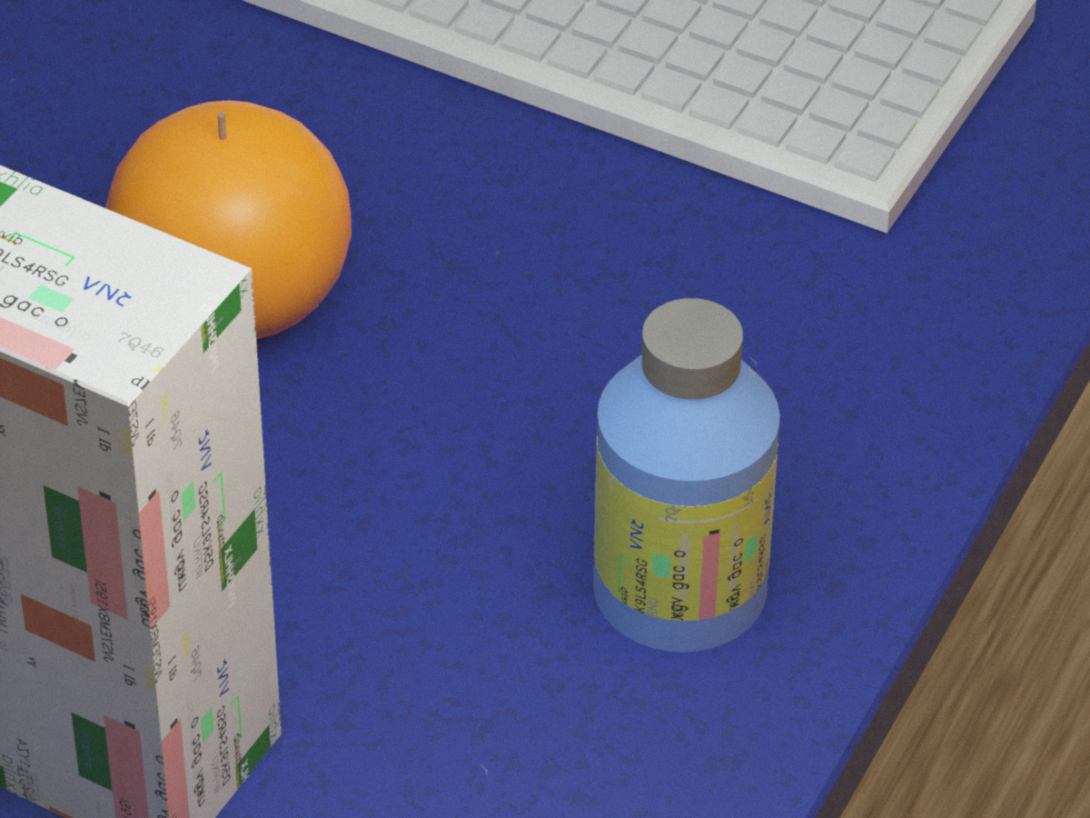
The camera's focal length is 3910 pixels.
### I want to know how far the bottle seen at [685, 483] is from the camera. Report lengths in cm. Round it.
About 118 cm

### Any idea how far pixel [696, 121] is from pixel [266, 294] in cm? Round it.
About 19 cm

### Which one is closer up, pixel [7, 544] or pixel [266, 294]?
Pixel [7, 544]

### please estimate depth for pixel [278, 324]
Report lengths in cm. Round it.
About 130 cm

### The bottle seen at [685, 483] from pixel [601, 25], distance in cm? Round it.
About 29 cm

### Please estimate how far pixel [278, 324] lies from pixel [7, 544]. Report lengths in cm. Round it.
About 22 cm

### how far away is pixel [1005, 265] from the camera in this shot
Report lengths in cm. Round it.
About 136 cm

